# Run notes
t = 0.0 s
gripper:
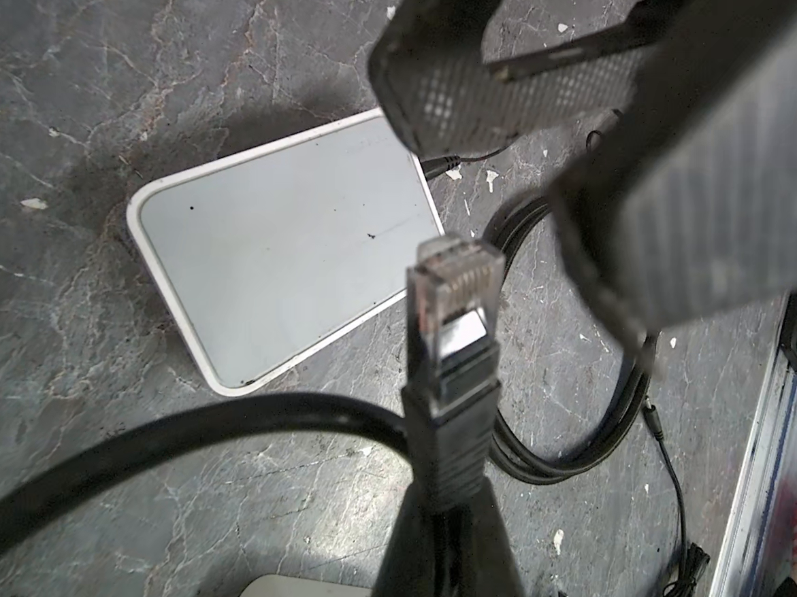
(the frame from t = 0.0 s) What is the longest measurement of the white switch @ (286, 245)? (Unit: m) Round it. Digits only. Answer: 0.10
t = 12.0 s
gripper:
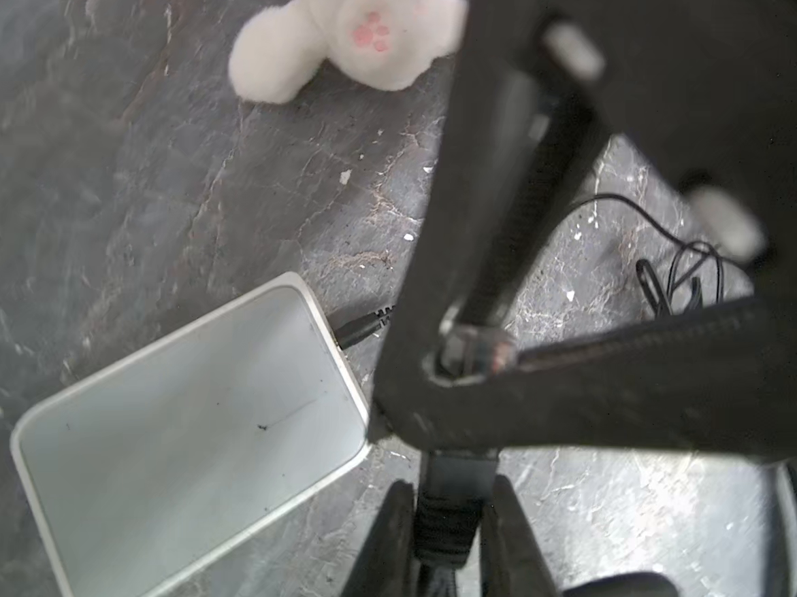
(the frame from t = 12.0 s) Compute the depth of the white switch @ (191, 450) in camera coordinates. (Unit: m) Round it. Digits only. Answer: 0.15
